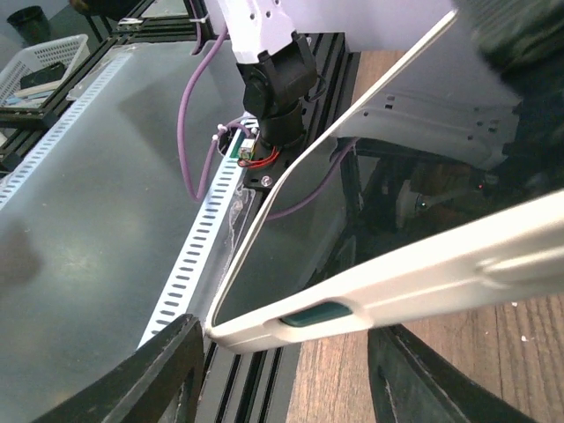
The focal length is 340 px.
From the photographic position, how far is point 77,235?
47.6 cm

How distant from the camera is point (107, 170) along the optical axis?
1.794ft

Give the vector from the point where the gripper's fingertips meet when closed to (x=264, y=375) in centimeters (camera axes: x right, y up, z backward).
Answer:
(-1.7, -12.7, -24.0)

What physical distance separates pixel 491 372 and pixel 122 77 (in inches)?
30.86

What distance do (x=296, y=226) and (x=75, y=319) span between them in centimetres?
41.1

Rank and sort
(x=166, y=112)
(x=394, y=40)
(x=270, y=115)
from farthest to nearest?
(x=394, y=40)
(x=166, y=112)
(x=270, y=115)

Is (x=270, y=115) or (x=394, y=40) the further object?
(x=394, y=40)

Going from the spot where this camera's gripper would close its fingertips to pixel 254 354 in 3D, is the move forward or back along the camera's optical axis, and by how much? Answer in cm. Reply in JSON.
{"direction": "forward", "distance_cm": 25.1}

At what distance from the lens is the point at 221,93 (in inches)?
24.28

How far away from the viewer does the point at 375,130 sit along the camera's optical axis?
0.090 metres

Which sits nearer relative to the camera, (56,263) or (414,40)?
(56,263)

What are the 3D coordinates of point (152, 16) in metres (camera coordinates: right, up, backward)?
(-0.326, 0.499, -0.870)

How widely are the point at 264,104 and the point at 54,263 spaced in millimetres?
348

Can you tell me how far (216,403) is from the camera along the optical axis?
326mm

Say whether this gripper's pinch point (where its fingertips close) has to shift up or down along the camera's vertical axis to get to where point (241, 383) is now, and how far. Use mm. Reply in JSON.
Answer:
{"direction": "down", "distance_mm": 133}

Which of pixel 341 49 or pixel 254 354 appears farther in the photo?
pixel 341 49

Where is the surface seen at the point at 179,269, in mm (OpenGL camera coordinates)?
(-122, -70, -416)

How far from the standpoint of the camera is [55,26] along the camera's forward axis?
2.824 metres

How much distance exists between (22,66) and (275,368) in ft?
4.456

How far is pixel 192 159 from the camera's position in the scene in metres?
0.527

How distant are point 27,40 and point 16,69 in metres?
2.120

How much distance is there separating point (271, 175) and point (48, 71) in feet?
3.510

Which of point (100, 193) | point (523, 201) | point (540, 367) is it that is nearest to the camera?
point (523, 201)

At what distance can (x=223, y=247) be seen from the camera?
0.424m

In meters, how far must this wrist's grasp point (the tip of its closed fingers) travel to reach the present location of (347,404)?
0.260

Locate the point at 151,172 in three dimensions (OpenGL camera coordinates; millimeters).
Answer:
(-198, 60, -526)

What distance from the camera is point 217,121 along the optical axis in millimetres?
572
